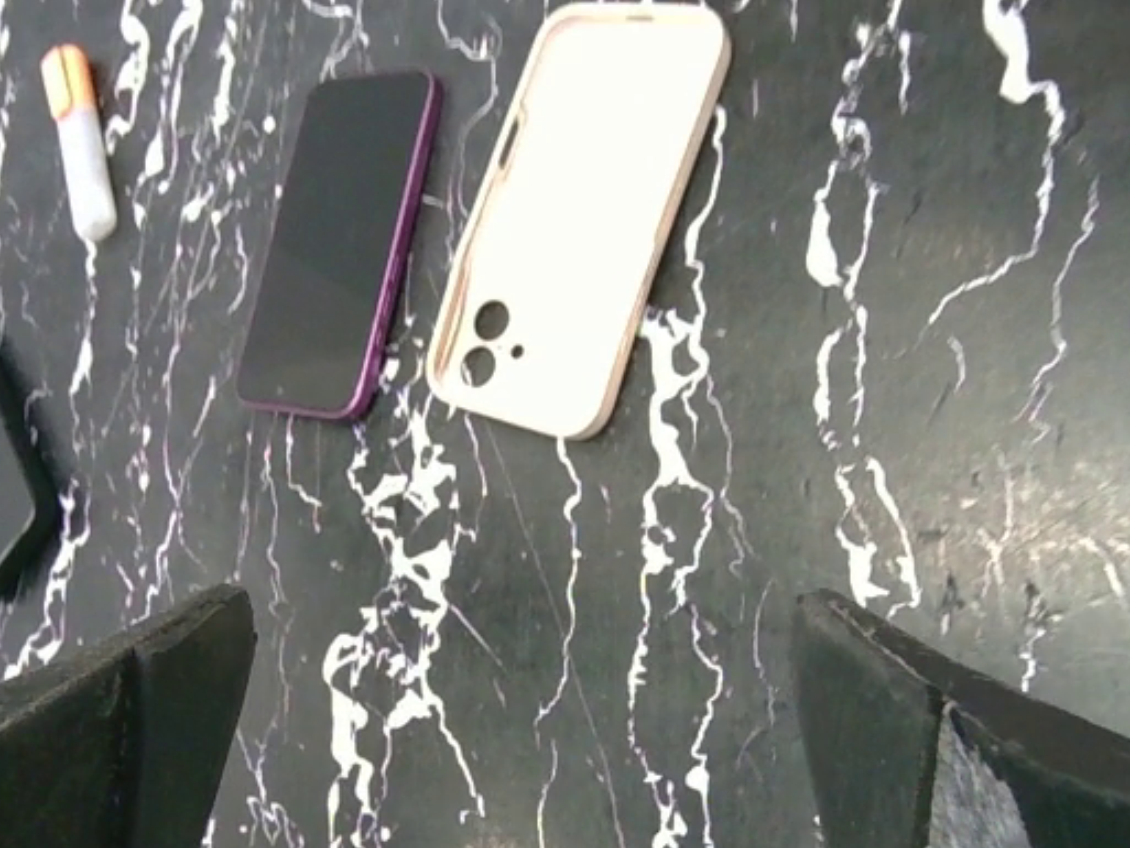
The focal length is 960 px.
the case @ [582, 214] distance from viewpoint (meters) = 0.335
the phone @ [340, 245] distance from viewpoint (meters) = 0.388
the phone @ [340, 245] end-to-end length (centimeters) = 14.9
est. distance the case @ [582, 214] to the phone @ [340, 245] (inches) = 4.4
